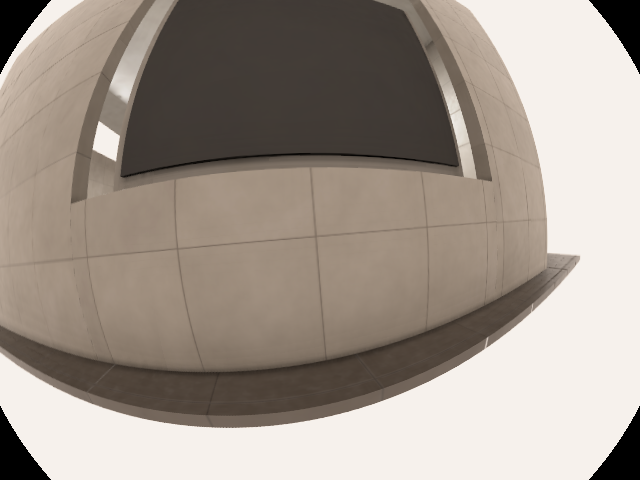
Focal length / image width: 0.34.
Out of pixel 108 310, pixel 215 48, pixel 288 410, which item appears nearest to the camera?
pixel 288 410

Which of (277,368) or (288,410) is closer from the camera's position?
(288,410)

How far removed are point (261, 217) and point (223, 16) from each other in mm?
1246

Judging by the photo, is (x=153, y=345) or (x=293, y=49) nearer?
(x=153, y=345)

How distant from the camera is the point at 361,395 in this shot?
1.449 ft

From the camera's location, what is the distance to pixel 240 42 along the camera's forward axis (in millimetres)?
697

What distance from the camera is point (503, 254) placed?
837mm

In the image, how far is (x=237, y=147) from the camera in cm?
73.1

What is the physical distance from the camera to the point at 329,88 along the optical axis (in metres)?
0.81

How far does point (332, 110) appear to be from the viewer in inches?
31.96

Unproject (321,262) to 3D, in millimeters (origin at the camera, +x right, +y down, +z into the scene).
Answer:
(4, 64, 615)

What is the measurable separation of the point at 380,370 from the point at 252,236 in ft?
1.74

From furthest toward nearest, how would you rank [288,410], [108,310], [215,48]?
1. [215,48]
2. [108,310]
3. [288,410]

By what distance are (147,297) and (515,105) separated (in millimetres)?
2383

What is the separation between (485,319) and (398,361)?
468 millimetres

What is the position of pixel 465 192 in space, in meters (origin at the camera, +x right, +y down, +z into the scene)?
(0.607, -0.198, 0.751)

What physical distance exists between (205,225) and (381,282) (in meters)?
0.55

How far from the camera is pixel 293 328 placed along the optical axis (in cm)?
60.1

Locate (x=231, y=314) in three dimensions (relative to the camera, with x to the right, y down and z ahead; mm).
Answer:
(-252, 212, 558)

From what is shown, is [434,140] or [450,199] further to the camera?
[434,140]

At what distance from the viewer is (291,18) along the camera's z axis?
0.74 m

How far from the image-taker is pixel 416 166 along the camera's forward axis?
94.0 centimetres

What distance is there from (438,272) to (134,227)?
40.69 inches
